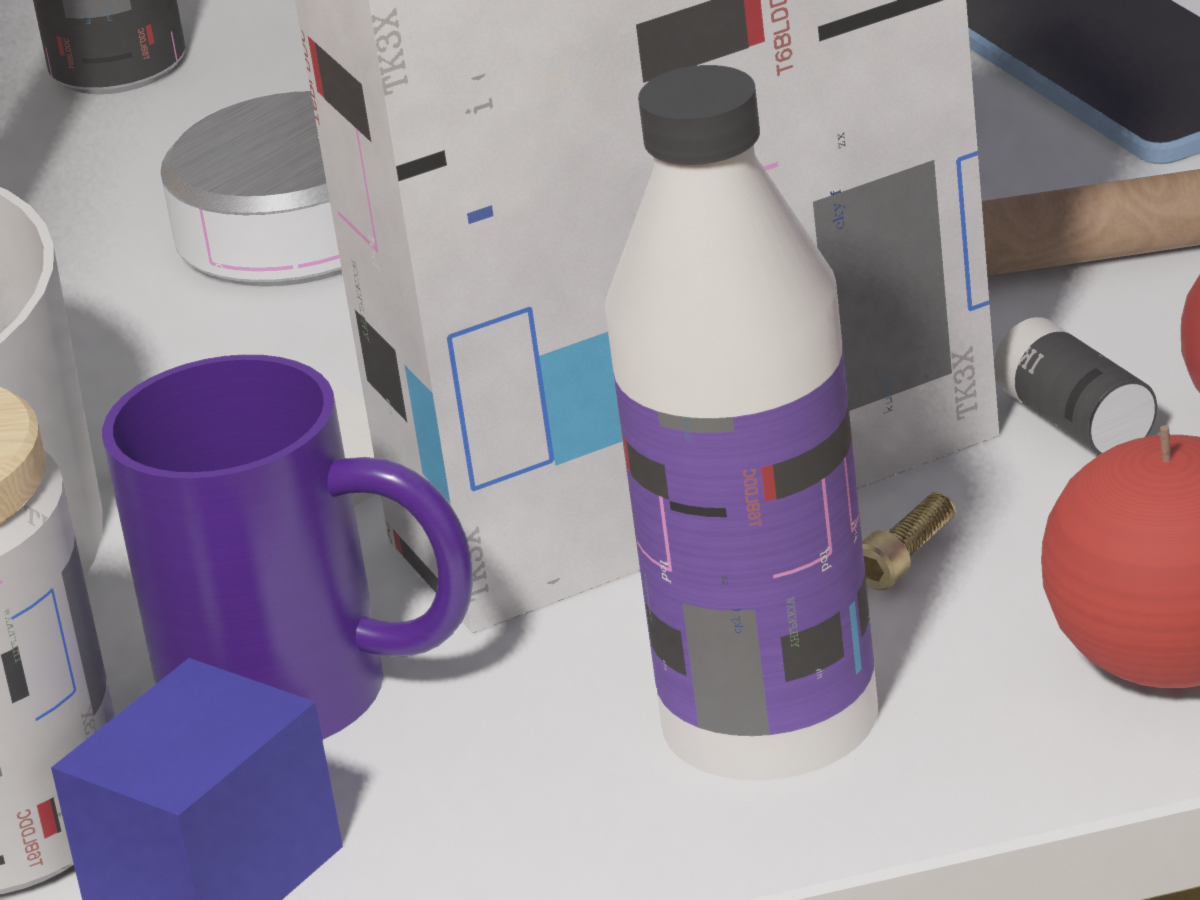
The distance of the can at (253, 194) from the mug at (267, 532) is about 276 mm.
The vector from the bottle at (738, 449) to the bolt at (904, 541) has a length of 142 mm.
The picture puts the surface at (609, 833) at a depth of 1081 mm.
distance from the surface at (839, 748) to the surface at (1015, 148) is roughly 354 mm
